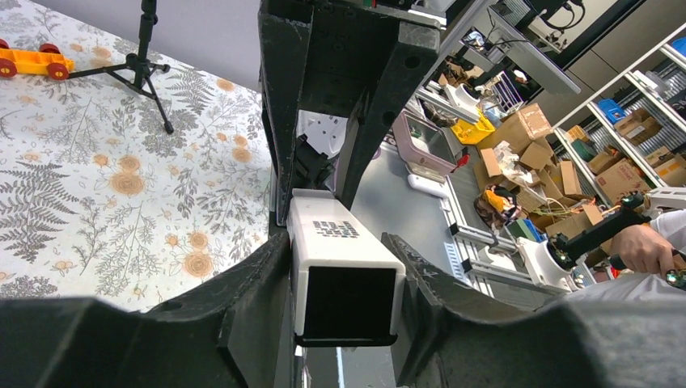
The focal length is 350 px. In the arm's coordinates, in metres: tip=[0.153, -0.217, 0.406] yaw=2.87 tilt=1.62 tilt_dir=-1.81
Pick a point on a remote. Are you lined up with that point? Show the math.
Remote: pixel (336, 242)
Going straight down, the gripper lands at: (339, 241)
Offset right in the picture ≈ -0.016 m
Offset up in the picture ≈ -0.024 m
Picture right, in the arm's axes = (cos(yaw), sin(yaw)) = (cos(2.87), sin(2.87)) = (-0.963, 0.268)
Picture up, in the arm's axes = (-sin(yaw), cos(yaw)) = (-0.268, -0.963)
Move = offset right × picture right + offset up × picture up = -0.016 × (-0.963, 0.268) + (-0.024) × (-0.268, -0.963) = (0.022, 0.019) m
New position = tip + move = (0.153, -0.217) + (0.022, 0.019) = (0.175, -0.198) m
Length of the move = √(0.022² + 0.019²) = 0.029 m
Lined up (within 0.02 m)? 0.029 ≥ 0.02, so no
